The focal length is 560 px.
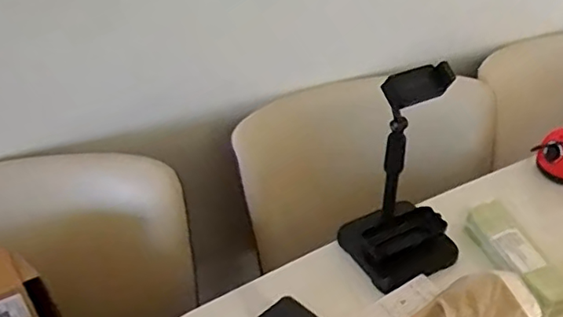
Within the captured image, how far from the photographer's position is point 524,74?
1.03m

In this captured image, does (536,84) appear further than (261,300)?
Yes

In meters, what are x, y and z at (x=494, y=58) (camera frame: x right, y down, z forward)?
(0.392, -0.186, 0.988)

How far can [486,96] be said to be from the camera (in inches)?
35.21

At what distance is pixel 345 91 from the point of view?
877 millimetres

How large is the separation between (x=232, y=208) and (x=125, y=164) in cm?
24.8

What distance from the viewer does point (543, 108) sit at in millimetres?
1054

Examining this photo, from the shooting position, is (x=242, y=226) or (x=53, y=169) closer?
(x=53, y=169)

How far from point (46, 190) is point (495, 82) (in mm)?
732

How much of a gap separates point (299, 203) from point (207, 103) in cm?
20.2

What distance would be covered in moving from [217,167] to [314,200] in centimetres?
15.8

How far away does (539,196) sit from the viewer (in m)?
0.82

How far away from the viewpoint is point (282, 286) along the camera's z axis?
66.6 cm

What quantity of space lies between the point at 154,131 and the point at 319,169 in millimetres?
242

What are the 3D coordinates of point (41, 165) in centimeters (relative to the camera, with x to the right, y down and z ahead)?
(-27.4, 1.0, 74.4)

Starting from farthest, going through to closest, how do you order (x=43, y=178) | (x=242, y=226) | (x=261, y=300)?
1. (x=242, y=226)
2. (x=43, y=178)
3. (x=261, y=300)

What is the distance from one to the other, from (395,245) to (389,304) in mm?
85

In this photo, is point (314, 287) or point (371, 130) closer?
point (314, 287)

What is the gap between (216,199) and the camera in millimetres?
948

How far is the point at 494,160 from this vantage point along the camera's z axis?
94.8 centimetres

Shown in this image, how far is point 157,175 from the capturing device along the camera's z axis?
76.2cm

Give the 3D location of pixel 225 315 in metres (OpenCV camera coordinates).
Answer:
(-0.056, 0.170, 0.631)

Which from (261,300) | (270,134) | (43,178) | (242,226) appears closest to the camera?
(261,300)
